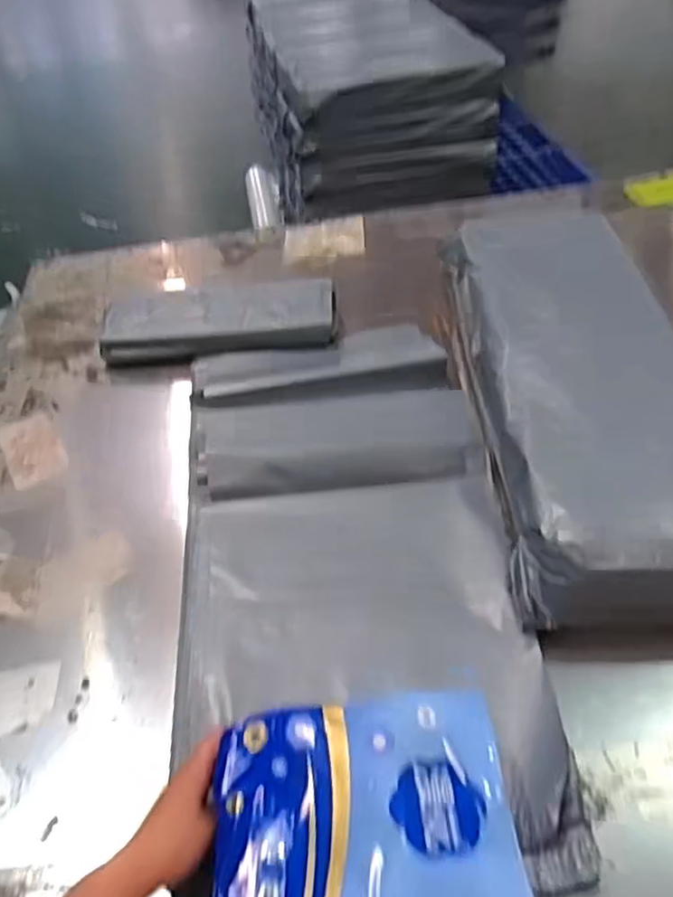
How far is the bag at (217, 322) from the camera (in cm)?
103.5
